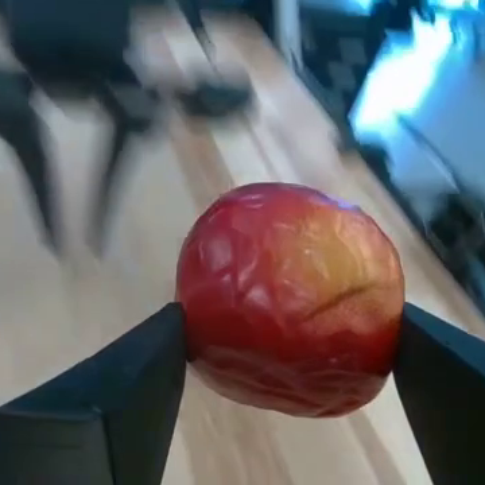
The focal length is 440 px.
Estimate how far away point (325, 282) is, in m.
0.090
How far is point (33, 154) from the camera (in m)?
0.212
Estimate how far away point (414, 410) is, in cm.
9.0
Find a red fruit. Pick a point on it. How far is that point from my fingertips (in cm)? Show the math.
Where the fingertips would meet: pixel (295, 323), depth ≈ 11.0 cm
Red fruit: pixel (293, 282), depth ≈ 9.0 cm
Forward = object depth − fingertip depth = 9.0 − 11.0 = -2.0 cm
Right of the fingertips ≈ -0.2 cm
Down from the fingertips ≈ -1.2 cm
Straight-line distance = √(forward² + right² + down²) = √((-2.0)² + (-0.2)² + (-1.2)²) = 2.3 cm
